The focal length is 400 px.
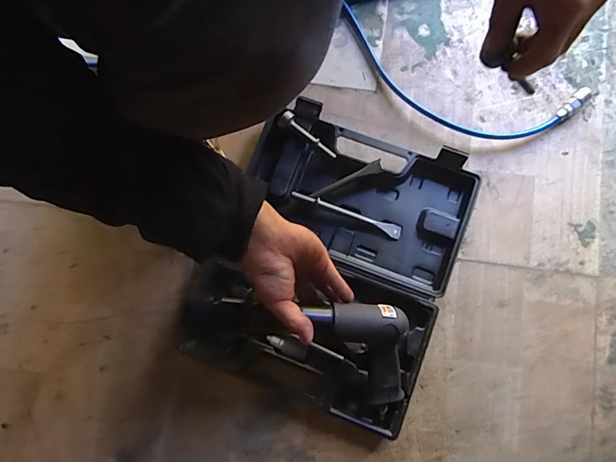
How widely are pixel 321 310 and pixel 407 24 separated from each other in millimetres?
491

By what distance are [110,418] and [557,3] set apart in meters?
0.736

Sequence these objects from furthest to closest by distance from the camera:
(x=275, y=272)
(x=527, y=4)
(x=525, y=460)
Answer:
(x=525, y=460) > (x=275, y=272) > (x=527, y=4)

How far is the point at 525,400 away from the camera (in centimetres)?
56.7

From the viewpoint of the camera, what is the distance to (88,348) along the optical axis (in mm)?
606

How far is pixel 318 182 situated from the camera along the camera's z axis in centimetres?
59.7

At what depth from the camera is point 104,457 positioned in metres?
0.588

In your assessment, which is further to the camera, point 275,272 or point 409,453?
point 409,453

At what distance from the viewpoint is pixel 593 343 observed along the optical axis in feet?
1.887

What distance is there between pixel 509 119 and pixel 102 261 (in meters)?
0.674

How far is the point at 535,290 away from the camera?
0.589m

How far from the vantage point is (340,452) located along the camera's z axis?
22.21 inches

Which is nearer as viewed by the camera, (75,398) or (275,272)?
(275,272)

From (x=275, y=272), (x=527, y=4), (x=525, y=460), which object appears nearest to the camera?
(x=527, y=4)

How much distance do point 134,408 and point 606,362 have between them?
698 millimetres

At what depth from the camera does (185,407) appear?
582mm

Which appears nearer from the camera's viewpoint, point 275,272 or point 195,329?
point 275,272

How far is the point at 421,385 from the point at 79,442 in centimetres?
51.5

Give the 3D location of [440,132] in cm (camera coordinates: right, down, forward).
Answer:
(20.8, -15.4, 62.0)

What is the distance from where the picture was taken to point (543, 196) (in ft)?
1.985

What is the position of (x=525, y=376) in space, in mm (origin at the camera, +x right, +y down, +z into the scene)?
(314, 210, 572)

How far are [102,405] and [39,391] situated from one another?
9.8 cm

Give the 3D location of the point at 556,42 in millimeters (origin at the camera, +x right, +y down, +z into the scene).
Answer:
(210, -159, 334)
